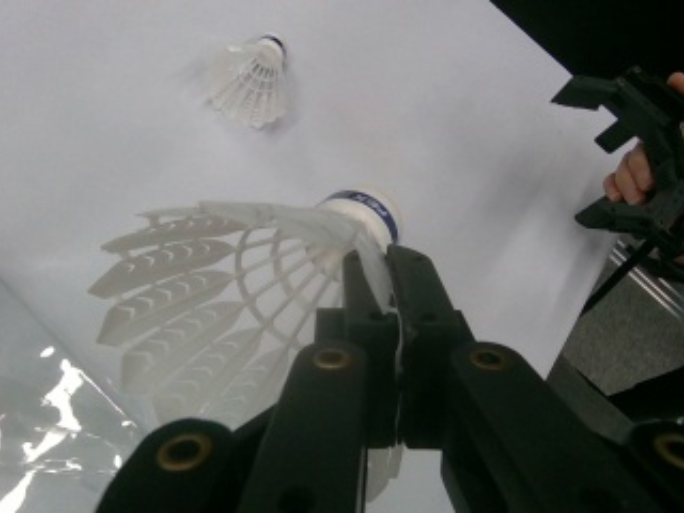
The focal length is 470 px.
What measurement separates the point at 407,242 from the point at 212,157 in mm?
164

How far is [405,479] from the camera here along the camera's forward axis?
1.027ft

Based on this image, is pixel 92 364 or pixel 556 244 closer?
pixel 92 364

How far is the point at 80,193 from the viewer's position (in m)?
0.30

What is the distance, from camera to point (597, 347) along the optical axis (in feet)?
4.27

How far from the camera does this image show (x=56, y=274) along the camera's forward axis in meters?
0.28

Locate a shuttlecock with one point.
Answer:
(238, 289)

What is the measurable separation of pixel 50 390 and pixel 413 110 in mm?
352

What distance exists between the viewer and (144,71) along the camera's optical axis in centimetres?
34.7

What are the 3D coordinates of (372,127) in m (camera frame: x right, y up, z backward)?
(0.027, 0.112, -0.401)

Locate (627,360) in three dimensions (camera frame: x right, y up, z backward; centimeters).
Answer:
(81.7, -29.7, -132.6)

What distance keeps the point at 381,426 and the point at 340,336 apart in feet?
0.06

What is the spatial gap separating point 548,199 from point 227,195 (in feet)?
0.98

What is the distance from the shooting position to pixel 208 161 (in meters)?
0.34

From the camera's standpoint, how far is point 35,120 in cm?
31.0

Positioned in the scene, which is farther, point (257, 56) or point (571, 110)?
point (571, 110)

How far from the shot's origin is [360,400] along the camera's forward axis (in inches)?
2.46

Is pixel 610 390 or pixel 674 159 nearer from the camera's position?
pixel 674 159
